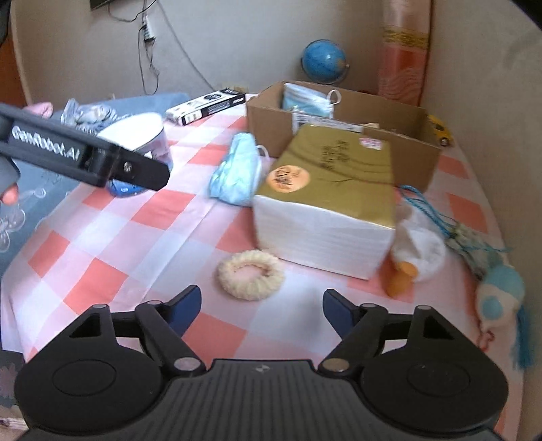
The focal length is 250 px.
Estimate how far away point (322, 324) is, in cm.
16.0
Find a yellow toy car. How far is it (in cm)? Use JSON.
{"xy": [443, 133], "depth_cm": 33.5}
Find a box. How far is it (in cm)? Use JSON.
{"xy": [324, 207], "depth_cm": 15.3}
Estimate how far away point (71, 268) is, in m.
0.198
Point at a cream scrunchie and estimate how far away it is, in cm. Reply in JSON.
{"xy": [258, 288], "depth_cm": 17.6}
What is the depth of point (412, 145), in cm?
21.5
